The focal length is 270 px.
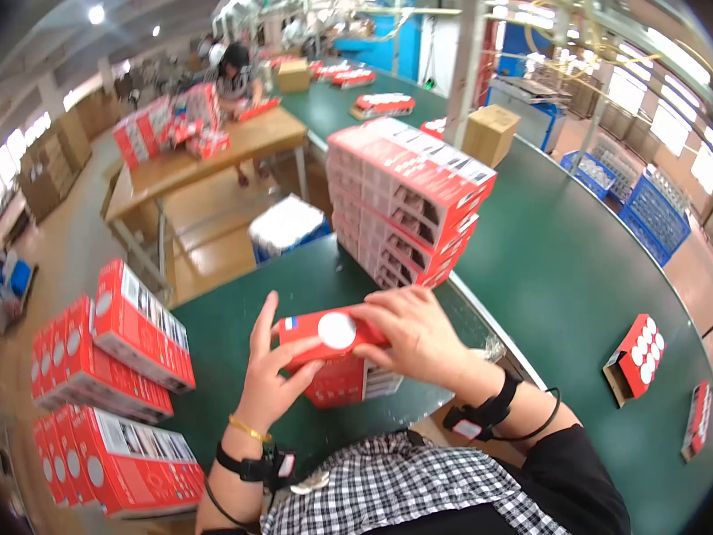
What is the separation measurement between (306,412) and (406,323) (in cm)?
43.2

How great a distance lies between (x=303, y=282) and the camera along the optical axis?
750 millimetres

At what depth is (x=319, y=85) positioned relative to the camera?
6.842 ft

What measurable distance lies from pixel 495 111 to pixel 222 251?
2.05 m

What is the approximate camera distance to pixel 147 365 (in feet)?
1.33

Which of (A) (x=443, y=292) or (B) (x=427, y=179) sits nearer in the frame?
(B) (x=427, y=179)

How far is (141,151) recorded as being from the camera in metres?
1.33

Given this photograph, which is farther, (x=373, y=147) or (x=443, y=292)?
(x=443, y=292)

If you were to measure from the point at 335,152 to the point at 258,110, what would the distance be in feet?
4.70

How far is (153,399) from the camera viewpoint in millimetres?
442

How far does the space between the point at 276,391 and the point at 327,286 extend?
1.561 ft

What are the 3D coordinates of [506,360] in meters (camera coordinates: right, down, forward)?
(0.398, 0.247, 0.618)

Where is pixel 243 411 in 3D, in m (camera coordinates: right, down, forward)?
(-0.137, 0.174, 0.277)

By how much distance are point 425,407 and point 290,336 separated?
15.66 inches

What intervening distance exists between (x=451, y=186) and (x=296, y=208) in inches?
36.89

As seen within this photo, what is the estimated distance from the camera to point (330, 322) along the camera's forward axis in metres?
0.34

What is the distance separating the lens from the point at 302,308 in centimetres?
71.9

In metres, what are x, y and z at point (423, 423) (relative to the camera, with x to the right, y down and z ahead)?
(0.147, 0.342, 0.521)

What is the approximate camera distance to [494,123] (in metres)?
1.03

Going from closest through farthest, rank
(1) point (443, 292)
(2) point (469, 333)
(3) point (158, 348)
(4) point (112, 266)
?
1. (4) point (112, 266)
2. (3) point (158, 348)
3. (2) point (469, 333)
4. (1) point (443, 292)

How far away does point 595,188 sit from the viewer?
5.834 ft

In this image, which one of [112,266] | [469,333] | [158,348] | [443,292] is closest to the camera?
[112,266]

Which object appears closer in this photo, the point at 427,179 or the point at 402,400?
the point at 427,179
